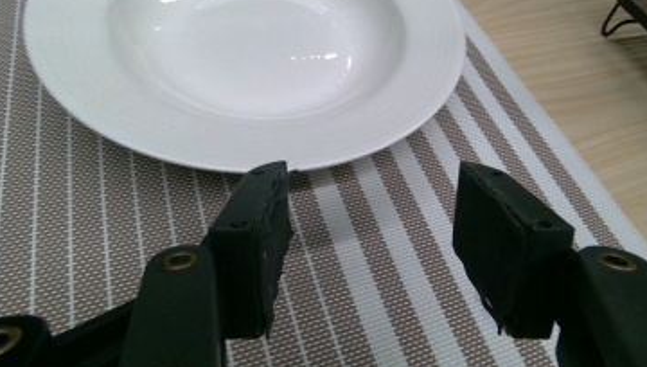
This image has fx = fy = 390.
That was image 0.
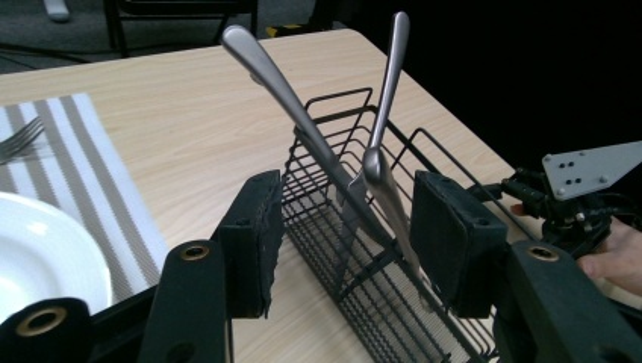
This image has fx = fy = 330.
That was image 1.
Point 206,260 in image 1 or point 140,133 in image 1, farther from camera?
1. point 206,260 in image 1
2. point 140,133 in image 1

2

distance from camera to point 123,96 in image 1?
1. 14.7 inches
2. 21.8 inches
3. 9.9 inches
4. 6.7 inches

1

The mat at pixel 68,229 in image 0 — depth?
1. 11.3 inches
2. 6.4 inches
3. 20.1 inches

2

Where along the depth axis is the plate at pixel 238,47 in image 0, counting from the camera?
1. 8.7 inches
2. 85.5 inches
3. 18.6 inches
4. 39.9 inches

1

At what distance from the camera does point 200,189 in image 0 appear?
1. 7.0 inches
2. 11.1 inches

1

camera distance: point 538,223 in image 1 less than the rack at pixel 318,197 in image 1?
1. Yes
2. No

2

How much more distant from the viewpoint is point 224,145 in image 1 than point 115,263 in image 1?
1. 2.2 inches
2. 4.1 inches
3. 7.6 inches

2

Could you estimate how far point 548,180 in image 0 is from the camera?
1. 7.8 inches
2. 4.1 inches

1

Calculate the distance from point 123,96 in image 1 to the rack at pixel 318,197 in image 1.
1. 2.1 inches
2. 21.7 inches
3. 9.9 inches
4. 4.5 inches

3

